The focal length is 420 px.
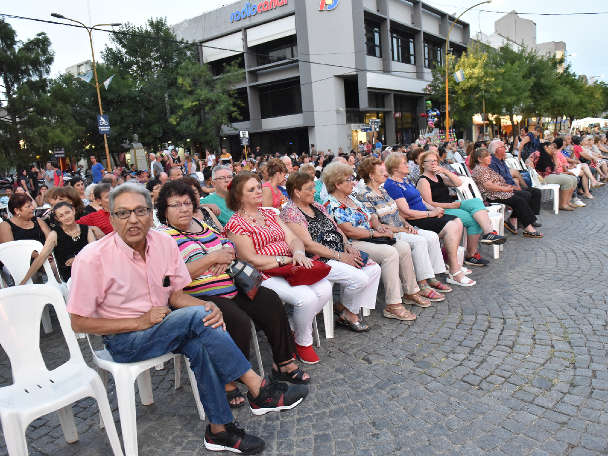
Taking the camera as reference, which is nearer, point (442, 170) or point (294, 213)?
point (294, 213)

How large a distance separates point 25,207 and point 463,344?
4.73m

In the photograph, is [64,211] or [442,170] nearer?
[64,211]

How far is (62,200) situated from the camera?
4844 mm

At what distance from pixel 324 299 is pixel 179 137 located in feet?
98.4

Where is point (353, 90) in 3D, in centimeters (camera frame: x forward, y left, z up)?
(2953, -345, 958)

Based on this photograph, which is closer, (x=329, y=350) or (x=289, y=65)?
(x=329, y=350)

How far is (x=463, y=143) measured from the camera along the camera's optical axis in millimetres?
16375

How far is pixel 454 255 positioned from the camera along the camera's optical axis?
195 inches

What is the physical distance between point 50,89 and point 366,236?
2856cm

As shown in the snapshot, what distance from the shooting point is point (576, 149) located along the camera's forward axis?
38.8 ft

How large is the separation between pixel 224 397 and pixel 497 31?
2811 inches

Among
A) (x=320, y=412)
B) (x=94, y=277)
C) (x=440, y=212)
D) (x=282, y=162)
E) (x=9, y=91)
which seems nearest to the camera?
(x=94, y=277)

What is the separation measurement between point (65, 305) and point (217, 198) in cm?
244

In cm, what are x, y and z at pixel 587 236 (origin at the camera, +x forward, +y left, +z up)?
(670, -447, -13)

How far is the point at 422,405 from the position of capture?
272 centimetres

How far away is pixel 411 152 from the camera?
26.3 feet

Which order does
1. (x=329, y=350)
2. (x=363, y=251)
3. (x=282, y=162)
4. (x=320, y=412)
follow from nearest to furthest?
(x=320, y=412) < (x=329, y=350) < (x=363, y=251) < (x=282, y=162)

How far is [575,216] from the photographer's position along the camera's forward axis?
27.3 feet

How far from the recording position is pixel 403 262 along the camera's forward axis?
14.3 feet

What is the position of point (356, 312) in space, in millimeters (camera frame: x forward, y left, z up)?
(3961, -490, -790)

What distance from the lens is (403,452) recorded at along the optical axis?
230cm

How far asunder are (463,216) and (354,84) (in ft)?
84.9
